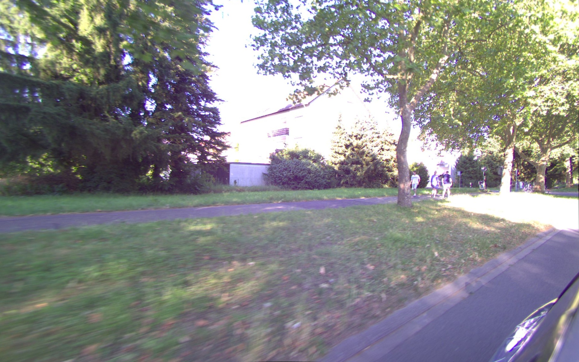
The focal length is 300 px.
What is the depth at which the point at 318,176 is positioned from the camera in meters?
28.7

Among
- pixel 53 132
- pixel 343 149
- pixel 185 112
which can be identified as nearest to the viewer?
pixel 53 132

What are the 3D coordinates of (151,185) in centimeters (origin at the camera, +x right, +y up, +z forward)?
(-876, -52, 1959)

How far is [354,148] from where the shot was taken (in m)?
36.3

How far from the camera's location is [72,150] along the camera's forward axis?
1365cm

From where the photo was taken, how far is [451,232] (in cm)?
737

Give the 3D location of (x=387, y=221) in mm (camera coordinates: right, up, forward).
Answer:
(2767, -1161, 8160)

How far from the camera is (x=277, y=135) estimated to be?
43125 millimetres

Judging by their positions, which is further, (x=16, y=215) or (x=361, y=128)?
(x=361, y=128)

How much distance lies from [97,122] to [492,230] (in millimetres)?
15975

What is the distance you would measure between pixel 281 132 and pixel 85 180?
27.4 meters

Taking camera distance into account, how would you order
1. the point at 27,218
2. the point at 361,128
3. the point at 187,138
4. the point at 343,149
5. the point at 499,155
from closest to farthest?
1. the point at 27,218
2. the point at 187,138
3. the point at 343,149
4. the point at 361,128
5. the point at 499,155

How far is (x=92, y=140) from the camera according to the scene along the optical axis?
44.3 feet

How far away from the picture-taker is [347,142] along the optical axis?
111 ft

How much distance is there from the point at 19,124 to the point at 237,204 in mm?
10601

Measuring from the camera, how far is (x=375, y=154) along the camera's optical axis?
3510 centimetres

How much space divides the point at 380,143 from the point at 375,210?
29076mm

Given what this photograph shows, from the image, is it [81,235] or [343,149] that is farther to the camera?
[343,149]

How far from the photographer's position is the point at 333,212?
29.7 feet

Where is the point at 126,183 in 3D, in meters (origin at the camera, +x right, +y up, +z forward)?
(-9.39, -0.33, 17.63)

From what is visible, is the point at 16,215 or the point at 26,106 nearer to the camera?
the point at 16,215

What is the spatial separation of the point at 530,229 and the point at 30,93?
19059 millimetres

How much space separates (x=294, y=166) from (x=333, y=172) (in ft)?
26.8
